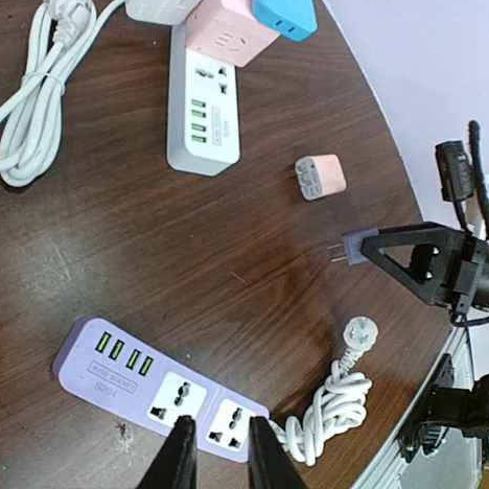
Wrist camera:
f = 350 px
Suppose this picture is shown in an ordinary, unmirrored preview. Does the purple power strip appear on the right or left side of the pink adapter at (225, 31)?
Left.
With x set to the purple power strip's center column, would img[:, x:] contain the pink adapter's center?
Yes.
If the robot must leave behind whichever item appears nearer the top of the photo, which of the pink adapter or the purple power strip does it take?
The purple power strip.
